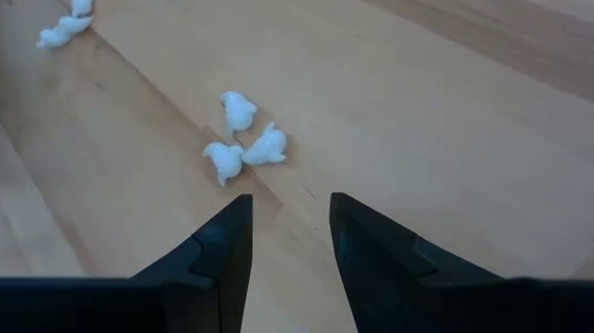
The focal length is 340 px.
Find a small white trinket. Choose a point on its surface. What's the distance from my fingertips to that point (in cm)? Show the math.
Where the fingertips would meet: pixel (295, 205), depth ≈ 10.9 cm
Small white trinket: pixel (223, 155), depth ≈ 19.1 cm
Ahead = object depth − fingertip depth = 19.1 − 10.9 = 8.2 cm
Right of the fingertips ≈ -3.3 cm
Down from the fingertips ≈ -1.4 cm
Distance = √(ahead² + right² + down²) = √(8.2² + (-3.3)² + (-1.4)²) = 8.9 cm
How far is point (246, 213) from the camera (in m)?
0.088
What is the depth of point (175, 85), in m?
0.230
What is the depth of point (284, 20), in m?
0.198
